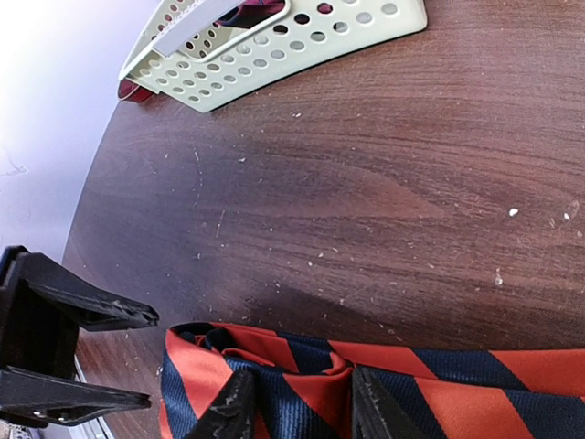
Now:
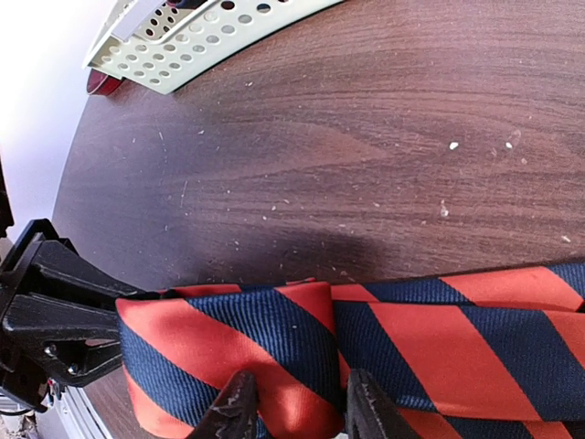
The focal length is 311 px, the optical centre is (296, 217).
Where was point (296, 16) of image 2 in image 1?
[351, 48]
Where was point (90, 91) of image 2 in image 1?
[121, 96]
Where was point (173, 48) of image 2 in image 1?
[217, 67]
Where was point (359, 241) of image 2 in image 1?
[410, 302]
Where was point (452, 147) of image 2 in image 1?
[511, 214]
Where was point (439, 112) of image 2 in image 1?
[500, 173]
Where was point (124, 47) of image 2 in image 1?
[165, 62]
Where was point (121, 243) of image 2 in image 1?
[147, 262]
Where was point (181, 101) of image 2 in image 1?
[220, 122]
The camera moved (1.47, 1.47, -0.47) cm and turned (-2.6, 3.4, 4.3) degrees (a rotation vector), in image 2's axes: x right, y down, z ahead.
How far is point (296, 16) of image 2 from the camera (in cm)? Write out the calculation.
Same point in image 1: (351, 48)
Lens distortion: too large to triangulate
Depth: about 16.2 cm
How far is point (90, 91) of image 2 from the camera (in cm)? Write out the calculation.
Same point in image 1: (121, 96)
Lens distortion: too large to triangulate
Depth: about 39.9 cm
